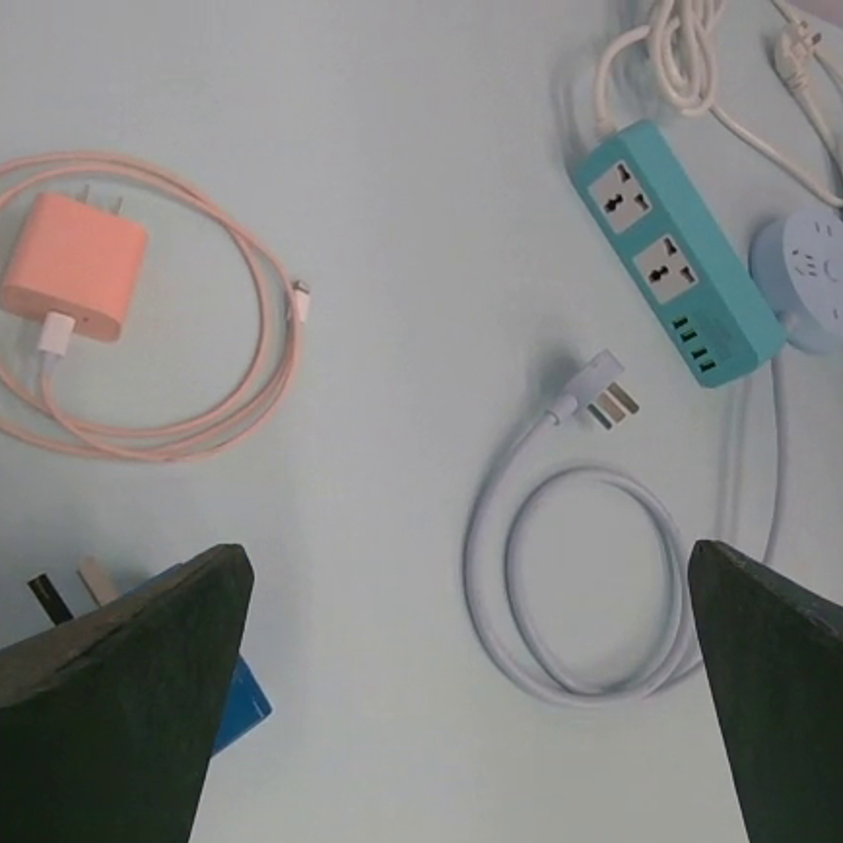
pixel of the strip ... 674,278
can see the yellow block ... False.
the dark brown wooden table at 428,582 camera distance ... No dark brown wooden table in this image.
